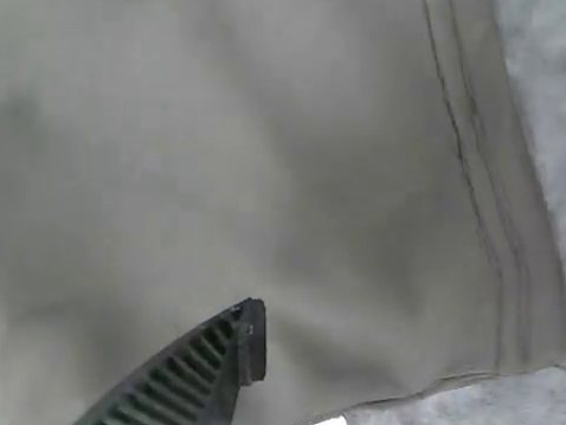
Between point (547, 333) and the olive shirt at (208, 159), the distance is 11.6 centimetres.
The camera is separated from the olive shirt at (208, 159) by 16.7 centimetres.
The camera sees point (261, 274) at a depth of 16.8 centimetres.
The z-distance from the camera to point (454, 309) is 16.0 centimetres.
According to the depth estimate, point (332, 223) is 16.3 centimetres from the camera.
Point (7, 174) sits 17.7 centimetres from the camera.
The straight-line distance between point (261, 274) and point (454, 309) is 6.0 centimetres.
